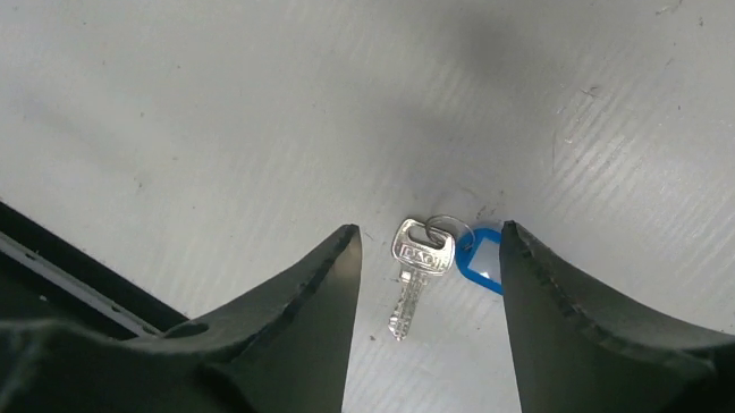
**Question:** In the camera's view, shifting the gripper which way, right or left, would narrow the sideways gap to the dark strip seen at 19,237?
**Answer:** left

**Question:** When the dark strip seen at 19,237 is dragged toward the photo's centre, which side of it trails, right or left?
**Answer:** left

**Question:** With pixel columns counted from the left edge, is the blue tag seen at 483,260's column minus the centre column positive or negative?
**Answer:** positive

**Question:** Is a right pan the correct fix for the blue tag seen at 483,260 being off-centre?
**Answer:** yes

